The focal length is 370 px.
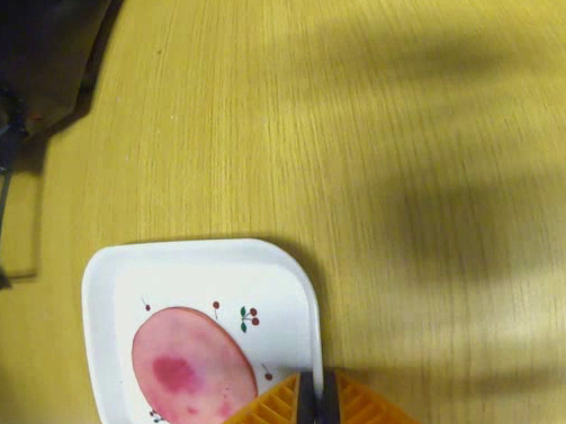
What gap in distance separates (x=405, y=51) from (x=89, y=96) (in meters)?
0.27

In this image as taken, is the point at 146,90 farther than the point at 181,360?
Yes

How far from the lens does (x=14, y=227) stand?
31.5 cm

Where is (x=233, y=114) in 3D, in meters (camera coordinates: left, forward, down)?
(0.029, 0.201, -0.063)

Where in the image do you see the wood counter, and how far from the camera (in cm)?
[494,146], 13.6 cm

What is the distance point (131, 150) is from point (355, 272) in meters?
0.18

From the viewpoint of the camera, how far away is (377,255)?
0.16 m

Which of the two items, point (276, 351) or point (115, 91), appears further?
point (115, 91)

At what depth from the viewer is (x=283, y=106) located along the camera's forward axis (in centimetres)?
18.6

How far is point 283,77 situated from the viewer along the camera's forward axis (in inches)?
7.44

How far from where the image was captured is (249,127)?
7.67 inches

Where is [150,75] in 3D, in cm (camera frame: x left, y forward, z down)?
(10.0, 24.3, -11.5)

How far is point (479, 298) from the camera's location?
13.3 centimetres

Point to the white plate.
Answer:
(123, 304)

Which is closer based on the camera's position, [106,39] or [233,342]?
[233,342]

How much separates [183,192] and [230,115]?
0.06 metres

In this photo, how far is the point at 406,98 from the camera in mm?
157

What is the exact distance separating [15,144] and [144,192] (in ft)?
0.50

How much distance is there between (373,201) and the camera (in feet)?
0.52
